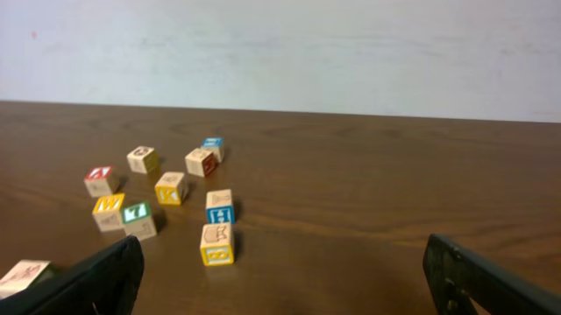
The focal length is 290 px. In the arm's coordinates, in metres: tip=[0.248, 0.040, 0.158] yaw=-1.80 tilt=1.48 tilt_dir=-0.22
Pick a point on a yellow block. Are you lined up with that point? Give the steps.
Yellow block: at (108, 206)
Going straight down, the gripper lands: below the image
Offset right in the image ≈ -0.205 m
Offset up in the image ≈ 0.186 m
Image right, in the arm's axes = (cos(yaw), sin(yaw)) = (cos(-1.80), sin(-1.80)) = (-0.227, -0.974)
Image up, in the arm's axes = (-sin(yaw), cos(yaw)) = (0.974, -0.227)
Move = offset right × image right + offset up × image up = -0.205 × (-0.227, -0.974) + 0.186 × (0.974, -0.227) = (0.228, 0.157) m
Goal = tip + move = (0.248, 0.040) + (0.228, 0.157) = (0.476, 0.197) m
Length of the move = √(0.228² + 0.157²) = 0.277 m
Lined up (within 0.02 m)? 0.277 ≥ 0.02, so no
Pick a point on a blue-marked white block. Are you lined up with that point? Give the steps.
Blue-marked white block: at (220, 207)
Going straight down, the gripper lands: below the image
Offset right in the image ≈ -0.074 m
Offset up in the image ≈ 0.185 m
Image right, in the arm's axes = (cos(yaw), sin(yaw)) = (cos(-1.80), sin(-1.80)) = (-0.227, -0.974)
Image up, in the arm's axes = (-sin(yaw), cos(yaw)) = (0.974, -0.227)
Move = offset right × image right + offset up × image up = -0.074 × (-0.227, -0.974) + 0.185 × (0.974, -0.227) = (0.197, 0.030) m
Goal = tip + move = (0.248, 0.040) + (0.197, 0.030) = (0.445, 0.070) m
Length of the move = √(0.197² + 0.030²) = 0.199 m
Lined up (within 0.02 m)? 0.199 ≥ 0.02, so no
